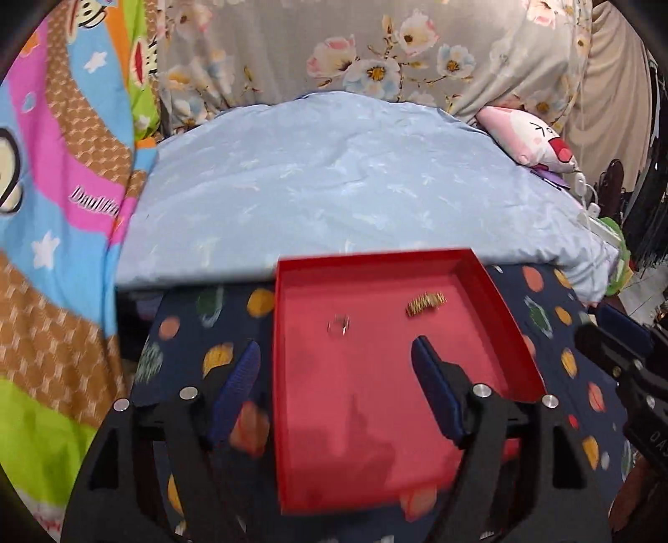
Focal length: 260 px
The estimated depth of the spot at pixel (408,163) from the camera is 507 millimetres.
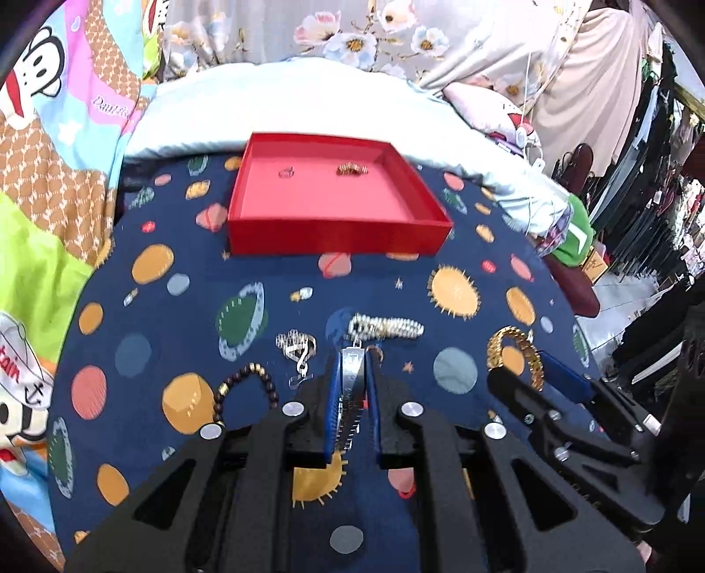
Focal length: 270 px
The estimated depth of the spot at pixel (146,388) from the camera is 159 millimetres.
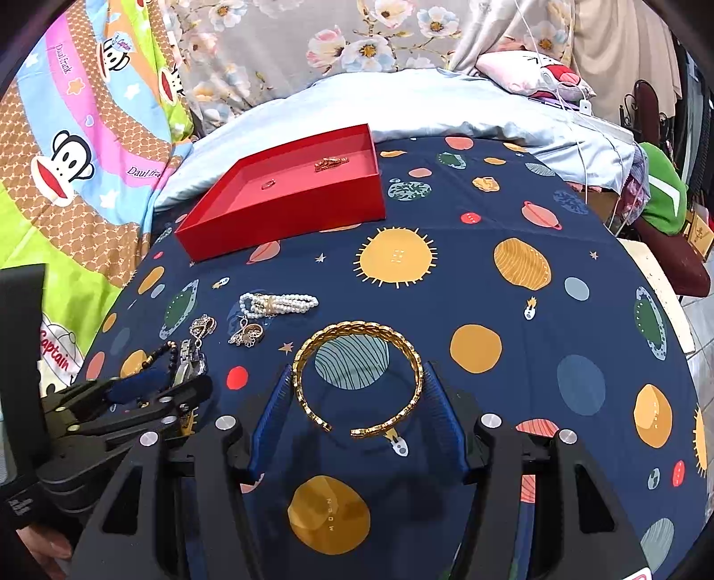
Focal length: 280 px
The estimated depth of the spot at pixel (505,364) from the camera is 150 millimetres.
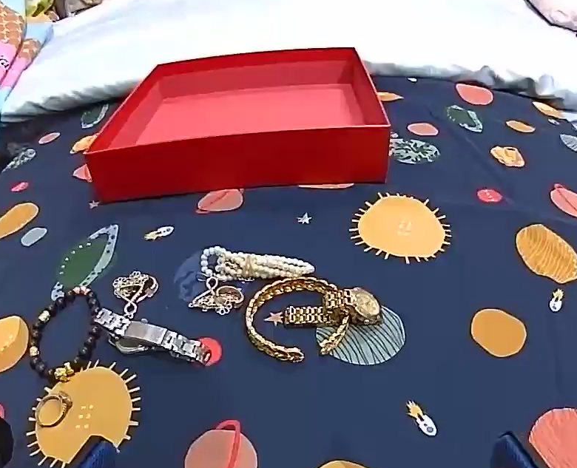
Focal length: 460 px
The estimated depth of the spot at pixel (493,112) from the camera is 483 millimetres.
